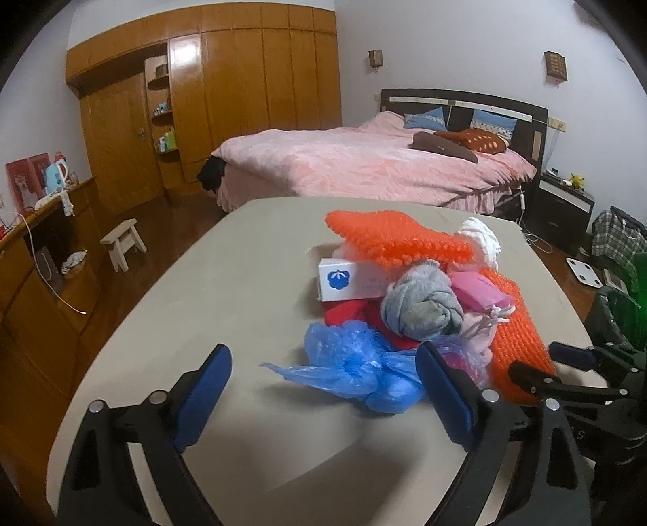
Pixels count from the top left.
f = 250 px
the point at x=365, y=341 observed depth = 15.4 cm
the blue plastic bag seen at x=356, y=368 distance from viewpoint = 14.3 cm
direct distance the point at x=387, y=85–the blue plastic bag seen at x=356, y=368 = 322.9 cm
